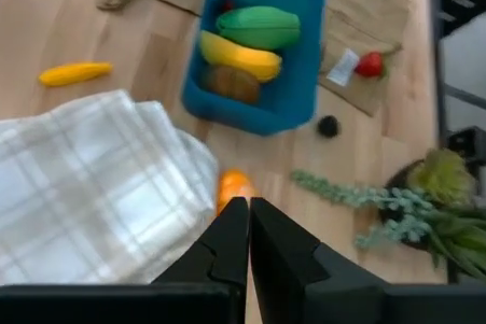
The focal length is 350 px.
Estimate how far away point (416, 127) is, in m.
0.467
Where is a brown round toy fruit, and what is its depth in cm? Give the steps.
Location: (233, 83)
Endpoints: (206, 75), (258, 91)
Size in pixels = √((258 - 206)² + (91 - 75)²) = 54 px
True size ≈ 5.3 cm
Distance = focal length × true size / size in pixels = 350 × 5.3 / 54 = 34.4 cm
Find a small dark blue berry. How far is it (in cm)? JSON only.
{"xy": [329, 125], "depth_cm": 39.9}
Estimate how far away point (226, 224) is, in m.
0.084
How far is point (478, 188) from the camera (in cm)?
40.2
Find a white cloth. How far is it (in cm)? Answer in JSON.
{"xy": [65, 198], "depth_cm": 27.6}
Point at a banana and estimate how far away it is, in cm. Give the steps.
Location: (259, 61)
Endpoints: (200, 45), (279, 72)
Size in pixels = √((279 - 200)² + (72 - 45)²) = 83 px
True size ≈ 9.1 cm
Distance = focal length × true size / size in pixels = 350 × 9.1 / 83 = 38.4 cm
